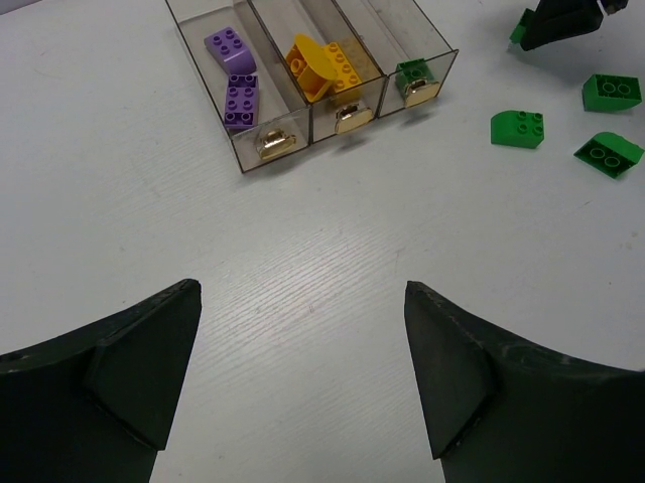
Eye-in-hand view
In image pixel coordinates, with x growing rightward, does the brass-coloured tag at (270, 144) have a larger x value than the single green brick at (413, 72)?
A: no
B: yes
A: no
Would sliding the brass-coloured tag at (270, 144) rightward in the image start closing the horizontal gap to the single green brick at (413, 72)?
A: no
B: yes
B: yes
